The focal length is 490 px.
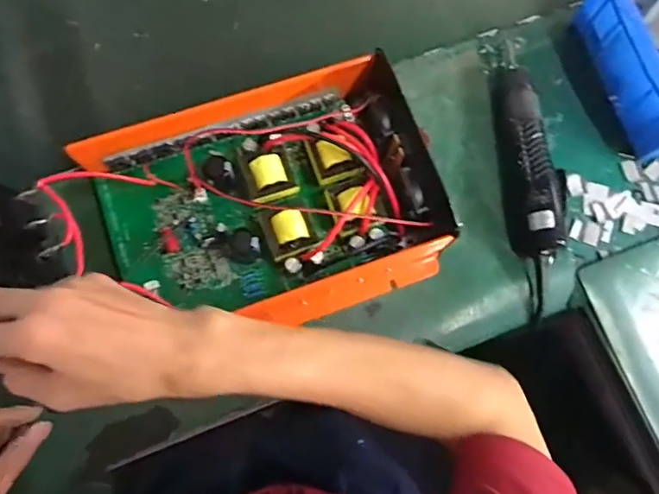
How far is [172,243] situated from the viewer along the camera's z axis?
449mm

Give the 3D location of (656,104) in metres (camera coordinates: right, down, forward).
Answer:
(0.322, -0.140, 0.486)

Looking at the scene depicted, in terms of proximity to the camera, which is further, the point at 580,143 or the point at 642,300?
the point at 580,143

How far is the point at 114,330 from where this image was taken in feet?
0.933

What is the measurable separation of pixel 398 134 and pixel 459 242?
130 millimetres

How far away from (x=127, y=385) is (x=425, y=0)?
117.6cm

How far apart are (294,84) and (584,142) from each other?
12.44 inches

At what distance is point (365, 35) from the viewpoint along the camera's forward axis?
1.223 meters

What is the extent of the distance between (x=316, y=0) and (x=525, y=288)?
94.7cm

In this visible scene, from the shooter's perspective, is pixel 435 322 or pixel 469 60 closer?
pixel 435 322

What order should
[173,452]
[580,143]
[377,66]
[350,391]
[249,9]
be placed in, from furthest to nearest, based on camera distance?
[249,9]
[173,452]
[580,143]
[377,66]
[350,391]

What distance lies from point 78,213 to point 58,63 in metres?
0.185

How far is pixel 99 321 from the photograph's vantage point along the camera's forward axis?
0.926ft

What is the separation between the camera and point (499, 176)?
0.507 m

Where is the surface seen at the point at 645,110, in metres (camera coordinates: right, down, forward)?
(0.319, -0.137, 0.497)

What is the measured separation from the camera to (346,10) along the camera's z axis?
3.908 ft

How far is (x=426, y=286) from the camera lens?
48.3 cm

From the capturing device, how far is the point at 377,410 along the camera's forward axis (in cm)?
33.5

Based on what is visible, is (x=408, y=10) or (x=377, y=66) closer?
(x=377, y=66)

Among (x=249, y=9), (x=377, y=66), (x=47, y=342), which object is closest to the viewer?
(x=47, y=342)

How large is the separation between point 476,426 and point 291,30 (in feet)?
3.518

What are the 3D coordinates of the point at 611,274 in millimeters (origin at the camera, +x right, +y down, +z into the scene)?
(279, 27, 487)

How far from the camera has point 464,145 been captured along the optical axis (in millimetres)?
519
